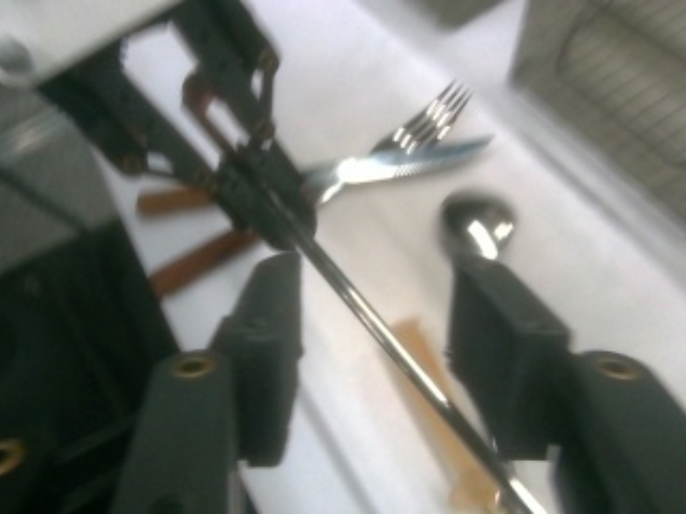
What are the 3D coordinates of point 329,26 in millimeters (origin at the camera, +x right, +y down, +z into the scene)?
(-10, -163, 328)

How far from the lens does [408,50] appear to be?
309mm

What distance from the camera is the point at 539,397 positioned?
7.3 cm

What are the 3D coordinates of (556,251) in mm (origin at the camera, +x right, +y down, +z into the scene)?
(108, -3, 238)

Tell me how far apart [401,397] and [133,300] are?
0.202 meters

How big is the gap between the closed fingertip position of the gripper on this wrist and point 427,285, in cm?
13.0

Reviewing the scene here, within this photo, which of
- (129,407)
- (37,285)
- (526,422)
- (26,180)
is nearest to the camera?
(526,422)

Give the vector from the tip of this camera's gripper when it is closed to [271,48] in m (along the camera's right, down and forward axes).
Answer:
(-0.031, -0.076, 0.040)

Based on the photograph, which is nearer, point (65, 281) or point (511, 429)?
point (511, 429)

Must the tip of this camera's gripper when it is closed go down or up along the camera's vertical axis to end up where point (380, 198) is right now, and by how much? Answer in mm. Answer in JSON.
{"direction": "up", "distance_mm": 40}

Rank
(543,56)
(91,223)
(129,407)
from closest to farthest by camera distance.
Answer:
1. (543,56)
2. (129,407)
3. (91,223)

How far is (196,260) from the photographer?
0.807 feet

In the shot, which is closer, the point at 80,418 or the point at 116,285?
the point at 80,418

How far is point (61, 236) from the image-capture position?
1050 millimetres

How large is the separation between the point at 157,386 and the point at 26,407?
9.84 inches

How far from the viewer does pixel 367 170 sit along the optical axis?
263 millimetres

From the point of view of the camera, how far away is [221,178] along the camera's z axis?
171 millimetres

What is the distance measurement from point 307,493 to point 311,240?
4.38 inches

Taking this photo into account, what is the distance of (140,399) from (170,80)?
214 millimetres

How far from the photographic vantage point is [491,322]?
3.16 inches

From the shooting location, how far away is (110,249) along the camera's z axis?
1.111ft

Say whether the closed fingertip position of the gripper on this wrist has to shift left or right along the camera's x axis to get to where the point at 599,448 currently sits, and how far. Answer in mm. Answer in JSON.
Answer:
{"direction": "right", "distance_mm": 24}

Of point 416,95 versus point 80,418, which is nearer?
point 80,418

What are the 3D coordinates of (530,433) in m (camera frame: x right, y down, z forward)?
(0.030, 0.028, 0.074)

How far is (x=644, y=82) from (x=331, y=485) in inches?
8.84

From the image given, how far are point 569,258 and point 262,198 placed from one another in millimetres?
158

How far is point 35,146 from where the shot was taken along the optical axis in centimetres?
117.4
